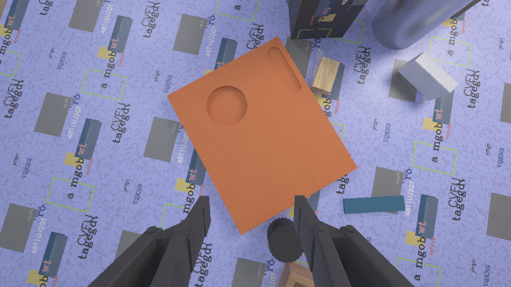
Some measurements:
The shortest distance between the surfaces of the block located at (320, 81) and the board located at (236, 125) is 4 millimetres.
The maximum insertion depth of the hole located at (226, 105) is 6 millimetres.
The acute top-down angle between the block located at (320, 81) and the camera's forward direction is 20 degrees.
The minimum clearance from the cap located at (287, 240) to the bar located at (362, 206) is 63 millimetres.
